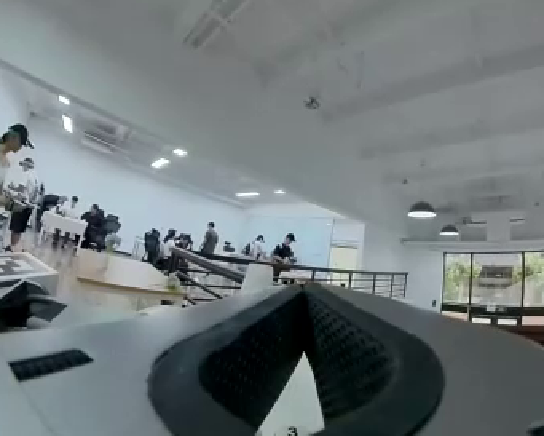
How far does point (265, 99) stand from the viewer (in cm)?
331.0

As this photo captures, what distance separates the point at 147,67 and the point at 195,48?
0.657 meters

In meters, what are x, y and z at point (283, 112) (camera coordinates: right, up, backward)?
(0.154, 1.654, -3.539)

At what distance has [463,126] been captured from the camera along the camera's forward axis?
123.10 inches

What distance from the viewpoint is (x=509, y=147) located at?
9.883 feet

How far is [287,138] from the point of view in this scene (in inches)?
145.82

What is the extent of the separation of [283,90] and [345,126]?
1407 mm

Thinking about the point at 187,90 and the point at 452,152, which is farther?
the point at 452,152

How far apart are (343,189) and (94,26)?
4.782 metres

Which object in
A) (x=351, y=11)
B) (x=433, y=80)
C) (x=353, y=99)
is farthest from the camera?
(x=353, y=99)

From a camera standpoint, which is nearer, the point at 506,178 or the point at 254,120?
the point at 254,120

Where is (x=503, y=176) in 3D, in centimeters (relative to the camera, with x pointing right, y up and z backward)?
(505.3, 65.8, -384.3)

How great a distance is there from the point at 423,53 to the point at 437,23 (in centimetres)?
47.8

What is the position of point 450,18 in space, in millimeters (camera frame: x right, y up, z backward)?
(1843, 1997, -1518)

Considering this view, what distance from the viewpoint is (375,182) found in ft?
17.382

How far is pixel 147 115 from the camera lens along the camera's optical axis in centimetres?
246.5

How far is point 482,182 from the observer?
4330mm

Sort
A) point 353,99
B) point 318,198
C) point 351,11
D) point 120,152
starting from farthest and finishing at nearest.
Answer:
point 120,152 → point 318,198 → point 353,99 → point 351,11

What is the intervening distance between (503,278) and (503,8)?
6.582 m

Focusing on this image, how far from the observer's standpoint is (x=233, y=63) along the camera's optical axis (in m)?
2.902

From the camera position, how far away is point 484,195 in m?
4.627

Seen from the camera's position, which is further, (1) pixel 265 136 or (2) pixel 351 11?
(1) pixel 265 136

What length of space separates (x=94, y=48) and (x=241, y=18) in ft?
5.732
